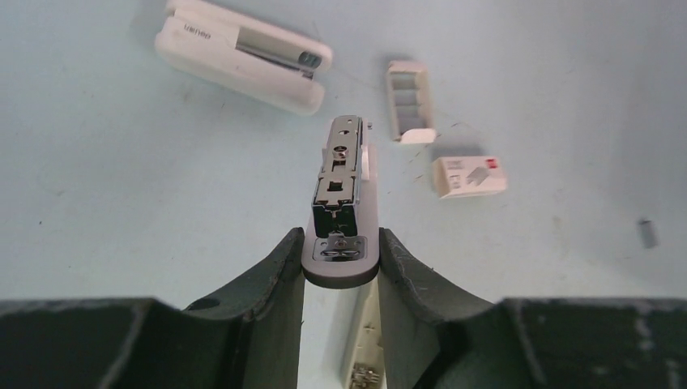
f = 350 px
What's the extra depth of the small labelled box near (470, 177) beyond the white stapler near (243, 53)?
0.053 m

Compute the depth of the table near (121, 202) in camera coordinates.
0.208 m

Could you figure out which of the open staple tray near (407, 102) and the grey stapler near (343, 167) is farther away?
The open staple tray

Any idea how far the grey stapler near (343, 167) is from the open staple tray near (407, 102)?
0.157 m

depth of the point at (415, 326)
0.069 m

